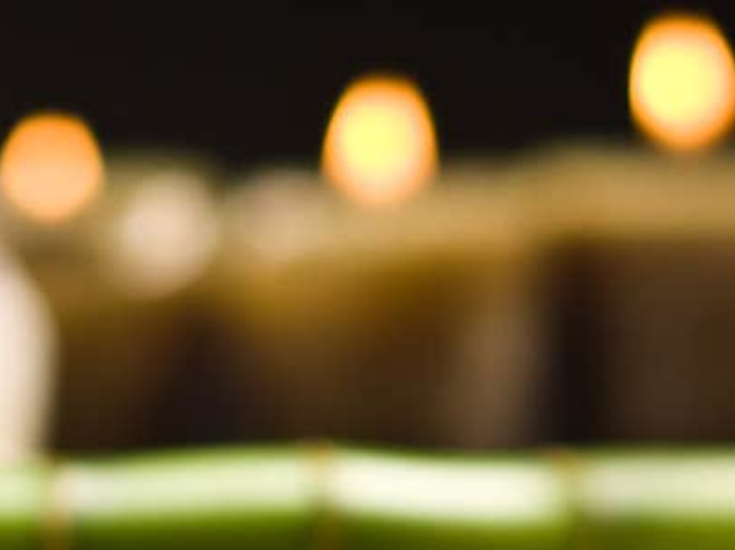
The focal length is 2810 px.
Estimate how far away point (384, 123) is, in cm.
41.9
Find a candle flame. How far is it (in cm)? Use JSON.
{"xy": [684, 83], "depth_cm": 41.2}
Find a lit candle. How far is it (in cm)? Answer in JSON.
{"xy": [670, 256], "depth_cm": 39.7}
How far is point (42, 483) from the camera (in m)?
0.355
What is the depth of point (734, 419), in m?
0.403
